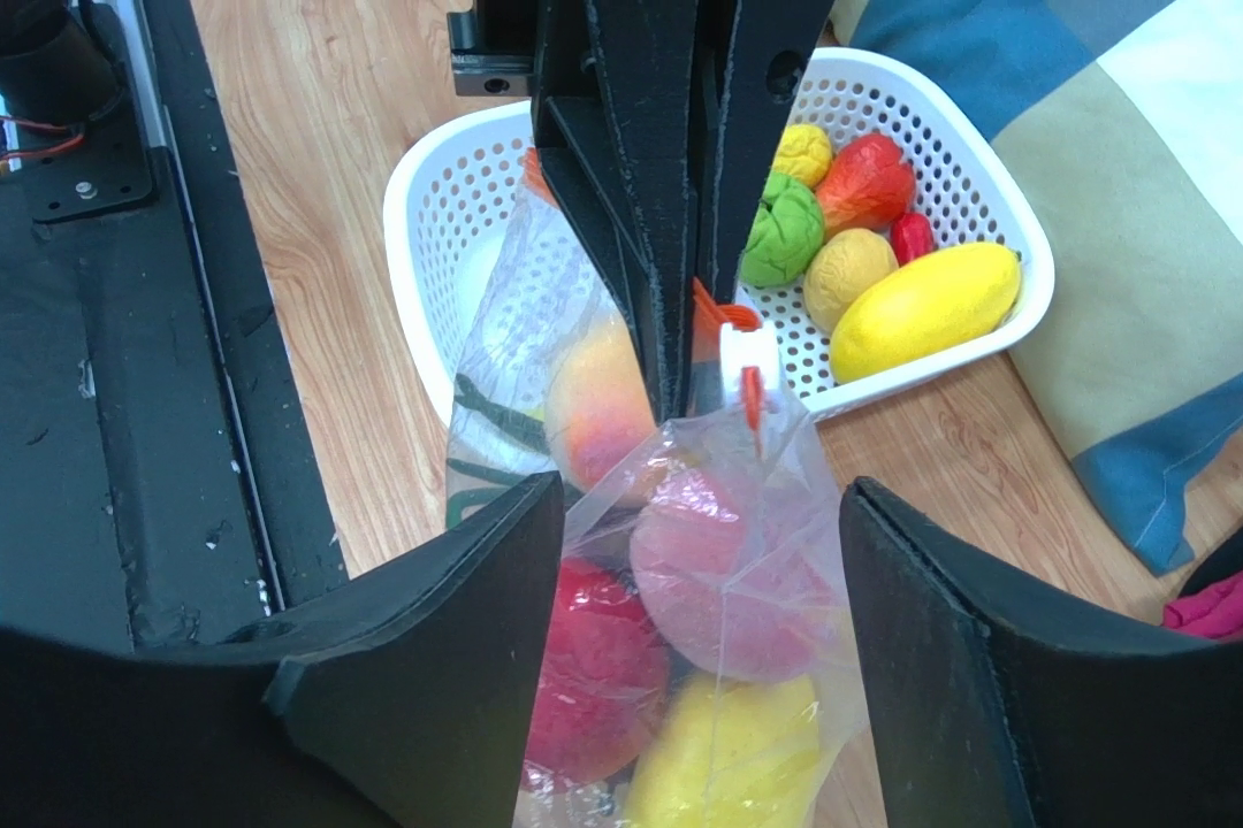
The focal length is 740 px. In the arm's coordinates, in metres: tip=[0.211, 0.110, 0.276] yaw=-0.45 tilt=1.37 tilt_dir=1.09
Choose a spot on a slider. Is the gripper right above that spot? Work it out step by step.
Slider: pixel (747, 354)
Spot straight below the gripper: (627, 681)
Error right in the picture ≈ 0.003 m
Error up in the picture ≈ 0.012 m
Picture right, in the arm's axes = (cos(yaw), sin(yaw)) = (cos(-0.45), sin(-0.45)) = (0.900, -0.435)
Picture up, in the arm's axes = (-sin(yaw), cos(yaw)) = (0.435, 0.900)
Move = error right × picture right + error up × picture up = 0.003 × (0.900, -0.435) + 0.012 × (0.435, 0.900) = (0.008, 0.009) m
New position = tip + move = (0.211, 0.110) + (0.008, 0.009) = (0.219, 0.119) m
Length of the move = √(0.008² + 0.009²) = 0.012 m
Lined up (within 0.02 m)? 0.012 < 0.02, so yes
